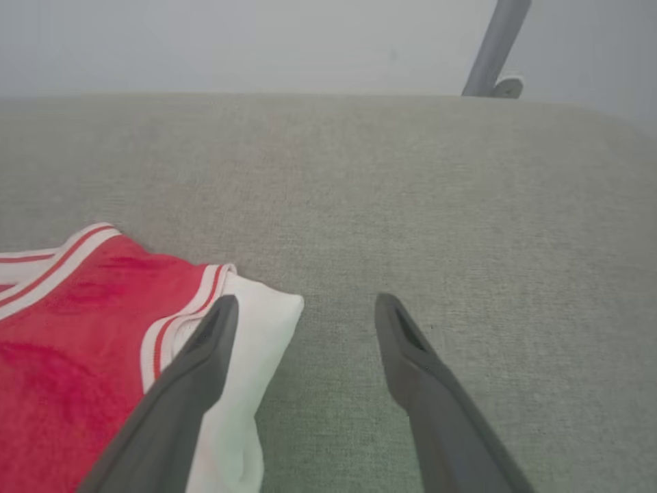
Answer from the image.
Q: What depth would a depth sensor at the camera report for pixel (19, 138)?
A: 255 millimeters from the camera.
Q: How far from the camera would you say the slanted grey bar at (494, 42) is?
A: 423 millimeters.
Q: Farther one, pixel (629, 191) or the pale wall at (136, 42)?
A: That's the pale wall at (136, 42).
Q: Please tell me the depth of pixel (345, 448) as seen from the camera.
A: It's 153 millimeters away.
Q: Report the point-to-point distance between the slanted grey bar at (494, 42) and the pale wall at (136, 42).
A: About 432 millimeters apart.
Q: From the camera, how far is pixel (337, 183)?
A: Pixel (337, 183) sits about 239 millimeters away.
Q: Depth-wise, pixel (280, 392) or pixel (588, 153): which comes first?
A: Pixel (280, 392), it seems.
Q: From pixel (567, 308), how far is pixel (345, 448)?
A: Around 148 millimeters.
